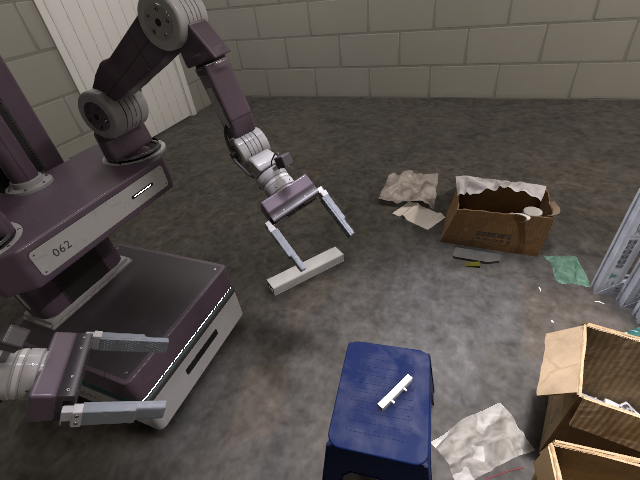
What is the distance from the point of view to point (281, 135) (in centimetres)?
241.7

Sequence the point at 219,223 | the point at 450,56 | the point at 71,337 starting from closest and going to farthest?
the point at 71,337 < the point at 219,223 < the point at 450,56

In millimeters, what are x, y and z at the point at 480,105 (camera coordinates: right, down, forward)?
(1102, -924, 2462)

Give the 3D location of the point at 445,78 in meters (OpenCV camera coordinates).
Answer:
(0.900, -1.158, 2.570)

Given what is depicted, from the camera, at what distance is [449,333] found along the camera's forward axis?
1056 millimetres

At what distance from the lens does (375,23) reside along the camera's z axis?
2.52 metres

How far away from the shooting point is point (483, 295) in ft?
3.79

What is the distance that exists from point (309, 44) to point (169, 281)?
242.5cm

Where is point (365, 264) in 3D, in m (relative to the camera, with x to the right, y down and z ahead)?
(0.169, 0.091, 1.329)

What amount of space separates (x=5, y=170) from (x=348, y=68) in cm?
251.5

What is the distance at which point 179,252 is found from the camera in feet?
4.95

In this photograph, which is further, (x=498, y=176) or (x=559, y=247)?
(x=498, y=176)

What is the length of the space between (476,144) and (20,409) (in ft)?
7.31

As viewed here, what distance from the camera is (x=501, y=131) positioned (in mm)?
2101

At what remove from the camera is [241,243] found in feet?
4.96

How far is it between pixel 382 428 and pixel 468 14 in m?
2.56

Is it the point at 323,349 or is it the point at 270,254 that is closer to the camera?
the point at 323,349

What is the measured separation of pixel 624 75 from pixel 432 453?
2.60 m

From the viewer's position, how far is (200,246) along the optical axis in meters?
1.53

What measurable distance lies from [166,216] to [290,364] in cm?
108.6

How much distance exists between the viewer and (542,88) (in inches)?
94.32

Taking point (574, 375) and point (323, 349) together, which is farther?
point (323, 349)

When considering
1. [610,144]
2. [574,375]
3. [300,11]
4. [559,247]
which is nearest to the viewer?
[574,375]
